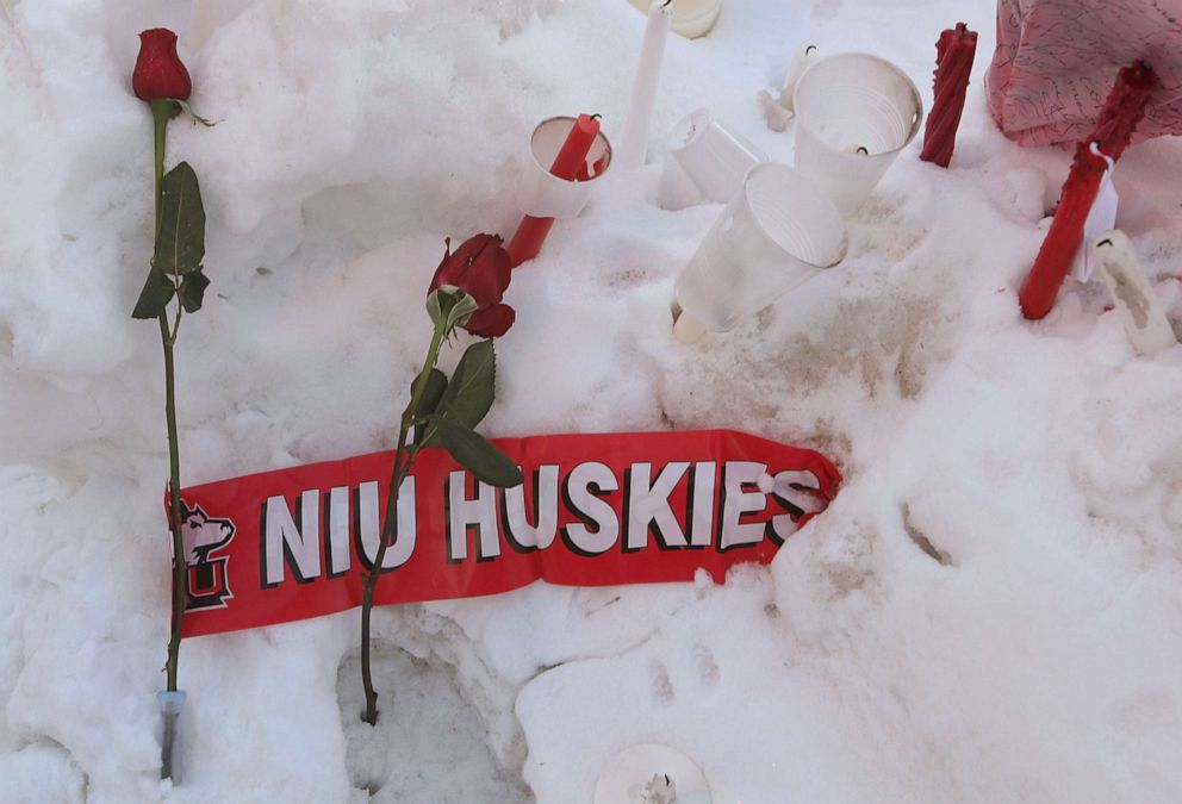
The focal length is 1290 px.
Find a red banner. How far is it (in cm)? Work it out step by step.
Position in the image: (492, 525)
Edge pixels: (187, 559), (840, 478)
Size in pixels = √((840 − 187)² + (559 − 478)²) = 658 px
Actual size ≈ 46.8 cm
Distance from the camera = focal length × actual size ÷ size in pixels = 1290 × 46.8 ÷ 658 = 91.8 cm
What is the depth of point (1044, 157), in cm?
91.9
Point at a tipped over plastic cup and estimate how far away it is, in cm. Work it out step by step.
Position in the image: (759, 250)
Edge pixels: (676, 331), (819, 191)
Size in pixels = √((819 − 676)² + (331 − 191)²) = 200 px
Actual size ≈ 13.3 cm
Distance from the camera = focal length × actual size ÷ size in pixels = 1290 × 13.3 ÷ 200 = 85.8 cm
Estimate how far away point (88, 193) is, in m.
0.849
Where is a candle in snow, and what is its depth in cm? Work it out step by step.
Position in the image: (1084, 188)
Edge pixels: (1027, 317), (1142, 62)
Size in pixels = √((1142 − 1027)² + (317 − 62)²) = 280 px
Actual size ≈ 17.4 cm
Distance from the camera = focal length × actual size ÷ size in pixels = 1290 × 17.4 ÷ 280 = 80.2 cm
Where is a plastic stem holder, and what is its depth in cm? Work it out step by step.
Position in the image: (170, 734)
Edge pixels: (170, 691), (174, 784)
Size in pixels = √((174 − 170)² + (784 − 691)²) = 93 px
Actual size ≈ 6.3 cm
Distance from the camera = focal length × actual size ÷ size in pixels = 1290 × 6.3 ÷ 93 = 87.4 cm
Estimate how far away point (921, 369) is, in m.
0.881
